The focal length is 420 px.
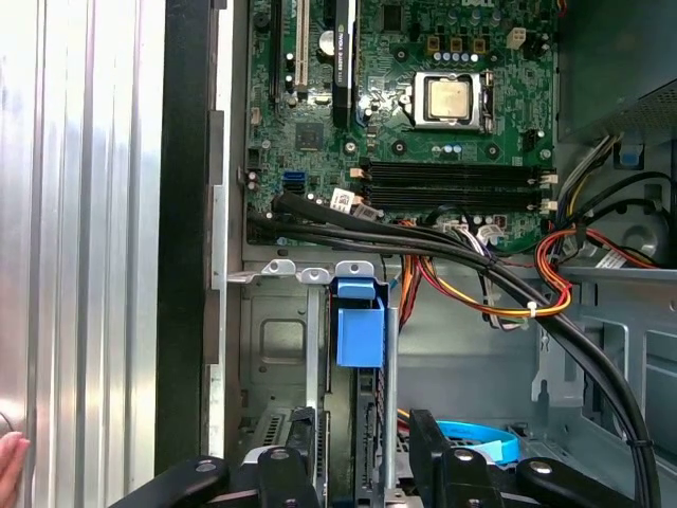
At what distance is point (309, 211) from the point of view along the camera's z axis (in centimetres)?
26.5

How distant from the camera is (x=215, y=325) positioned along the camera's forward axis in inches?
6.89

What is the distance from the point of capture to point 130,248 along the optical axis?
1.119ft

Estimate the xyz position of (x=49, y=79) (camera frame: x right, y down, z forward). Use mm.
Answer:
(-238, -147, 340)

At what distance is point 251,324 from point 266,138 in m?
0.15

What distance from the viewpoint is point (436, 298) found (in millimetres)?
349

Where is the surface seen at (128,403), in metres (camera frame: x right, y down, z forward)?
(-0.173, 0.119, 0.341)

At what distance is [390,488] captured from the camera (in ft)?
0.65

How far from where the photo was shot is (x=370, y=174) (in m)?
0.32

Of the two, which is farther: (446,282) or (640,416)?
(446,282)

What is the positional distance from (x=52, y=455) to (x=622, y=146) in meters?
0.54

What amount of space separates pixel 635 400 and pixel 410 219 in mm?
178

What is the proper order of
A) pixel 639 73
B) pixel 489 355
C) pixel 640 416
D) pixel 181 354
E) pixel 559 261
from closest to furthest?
1. pixel 181 354
2. pixel 640 416
3. pixel 639 73
4. pixel 559 261
5. pixel 489 355

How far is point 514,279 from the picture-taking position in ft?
0.87

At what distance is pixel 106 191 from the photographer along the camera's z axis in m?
0.34

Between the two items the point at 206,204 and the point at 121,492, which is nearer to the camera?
the point at 206,204

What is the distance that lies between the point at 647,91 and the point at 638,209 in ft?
0.43

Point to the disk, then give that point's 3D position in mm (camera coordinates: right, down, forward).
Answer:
(360, 319), at (10, 27, 188)
